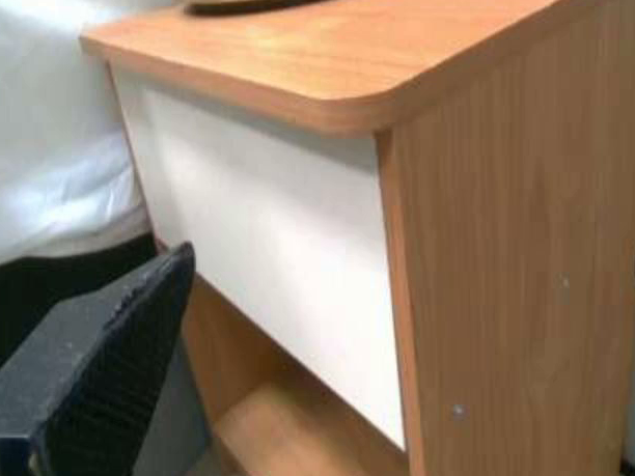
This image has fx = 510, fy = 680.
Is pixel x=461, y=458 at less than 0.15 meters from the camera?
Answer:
No
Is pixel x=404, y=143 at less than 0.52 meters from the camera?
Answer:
Yes
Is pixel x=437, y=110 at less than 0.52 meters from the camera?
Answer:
Yes
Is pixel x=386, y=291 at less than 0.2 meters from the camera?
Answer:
No
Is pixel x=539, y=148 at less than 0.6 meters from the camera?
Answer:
Yes
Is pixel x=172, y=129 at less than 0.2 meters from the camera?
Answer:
No
